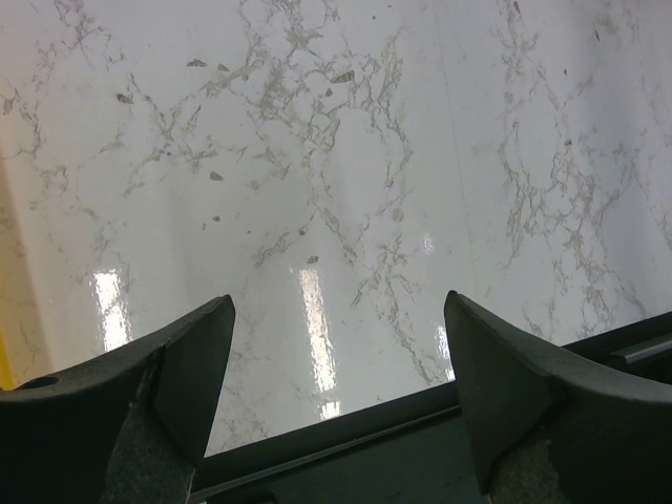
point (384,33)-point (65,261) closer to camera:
Point (65,261)
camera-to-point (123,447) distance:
7.5 centimetres
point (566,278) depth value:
46.6 centimetres
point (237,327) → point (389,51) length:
28.9 centimetres
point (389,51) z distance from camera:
39.2 centimetres
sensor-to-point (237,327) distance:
33.0 centimetres
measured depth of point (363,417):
36.9 centimetres
